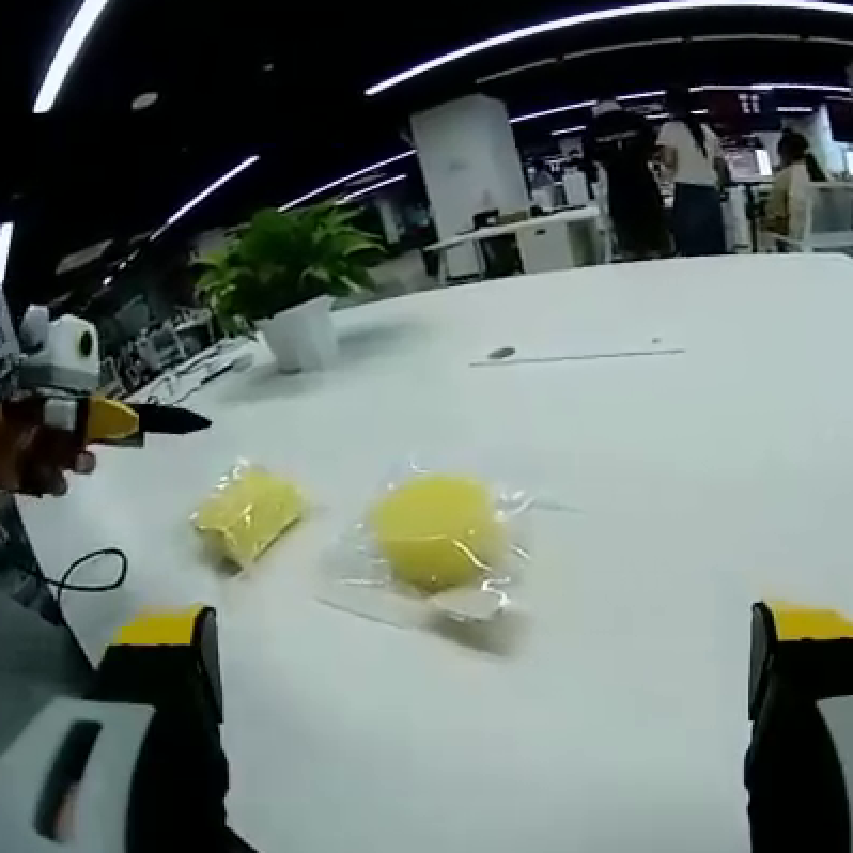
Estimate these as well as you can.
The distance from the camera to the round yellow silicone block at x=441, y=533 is 26.0 centimeters.
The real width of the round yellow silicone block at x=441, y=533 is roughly 7.5 centimeters.
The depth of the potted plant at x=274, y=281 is 74.1 centimeters.
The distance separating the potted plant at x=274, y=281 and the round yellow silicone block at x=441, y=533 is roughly 68.0 centimeters.
